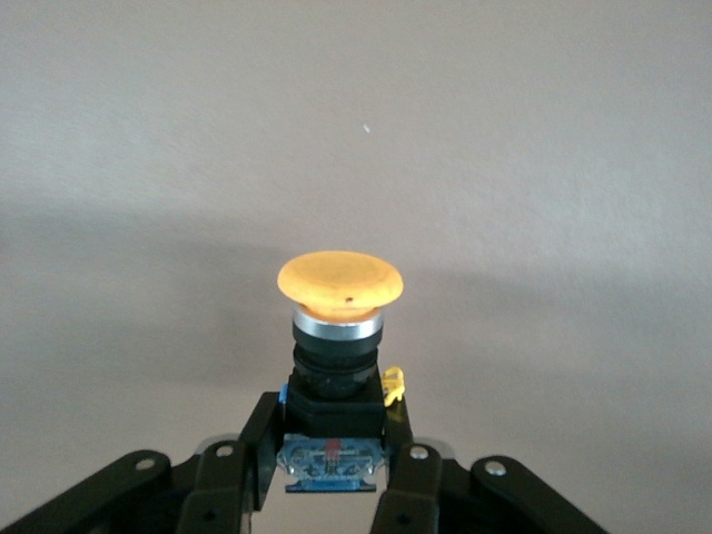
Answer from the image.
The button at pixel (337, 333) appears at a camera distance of 4.9 in.
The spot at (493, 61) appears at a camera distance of 9.6 in.
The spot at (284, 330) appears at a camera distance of 10.2 in.
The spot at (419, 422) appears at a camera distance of 10.6 in.
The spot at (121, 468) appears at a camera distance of 4.2 in.
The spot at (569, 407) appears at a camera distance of 10.6 in.
